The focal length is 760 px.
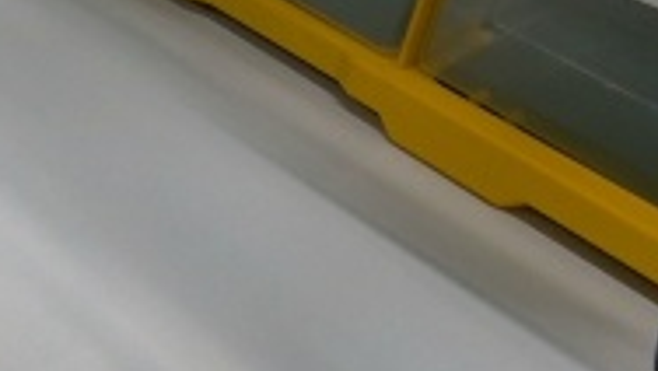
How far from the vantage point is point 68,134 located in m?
0.261

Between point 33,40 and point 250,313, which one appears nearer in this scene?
point 250,313

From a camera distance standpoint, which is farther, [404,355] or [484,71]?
[484,71]

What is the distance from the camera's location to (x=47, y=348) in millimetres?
190

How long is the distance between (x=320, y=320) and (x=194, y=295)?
3.7cm

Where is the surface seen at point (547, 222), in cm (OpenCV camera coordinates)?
(7.8, 1.3, 28.8)

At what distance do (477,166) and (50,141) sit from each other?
0.499ft

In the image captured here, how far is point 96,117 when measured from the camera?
0.273 m

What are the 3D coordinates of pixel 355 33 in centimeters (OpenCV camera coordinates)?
(0.9, -6.2, 31.3)

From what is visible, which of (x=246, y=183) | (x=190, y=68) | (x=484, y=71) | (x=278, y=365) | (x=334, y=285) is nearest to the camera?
(x=278, y=365)

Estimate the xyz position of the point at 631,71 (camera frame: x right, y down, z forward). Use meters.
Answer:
(0.095, -0.036, 0.258)

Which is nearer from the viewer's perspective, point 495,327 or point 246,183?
point 495,327

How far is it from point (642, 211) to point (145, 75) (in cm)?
18.7

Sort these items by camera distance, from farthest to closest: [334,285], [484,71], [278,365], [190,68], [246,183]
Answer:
1. [190,68]
2. [484,71]
3. [246,183]
4. [334,285]
5. [278,365]

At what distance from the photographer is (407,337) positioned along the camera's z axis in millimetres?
226

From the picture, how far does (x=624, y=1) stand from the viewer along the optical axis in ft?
0.825

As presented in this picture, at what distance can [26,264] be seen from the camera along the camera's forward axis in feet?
0.689

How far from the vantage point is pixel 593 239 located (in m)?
0.268

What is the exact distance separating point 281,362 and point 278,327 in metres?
0.013

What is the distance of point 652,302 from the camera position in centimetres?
26.5

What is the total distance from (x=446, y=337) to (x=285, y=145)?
0.320 ft

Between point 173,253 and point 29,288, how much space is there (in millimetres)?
44

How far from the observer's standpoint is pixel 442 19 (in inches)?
11.37
